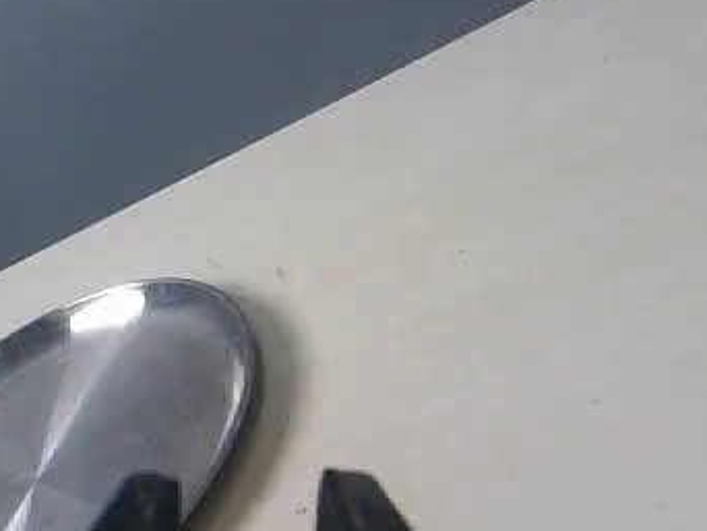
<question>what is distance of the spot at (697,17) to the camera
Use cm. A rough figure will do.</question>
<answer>55 centimeters from the camera.</answer>
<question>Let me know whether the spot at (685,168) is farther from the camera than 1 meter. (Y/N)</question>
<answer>N.</answer>
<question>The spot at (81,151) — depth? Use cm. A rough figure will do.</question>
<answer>Estimated at 95 centimeters.</answer>
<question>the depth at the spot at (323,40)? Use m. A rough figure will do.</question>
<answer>The spot at (323,40) sits about 0.89 meters away.</answer>
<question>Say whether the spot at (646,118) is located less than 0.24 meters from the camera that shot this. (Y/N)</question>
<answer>N.</answer>
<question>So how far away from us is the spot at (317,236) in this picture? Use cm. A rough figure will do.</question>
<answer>Roughly 55 centimeters.</answer>
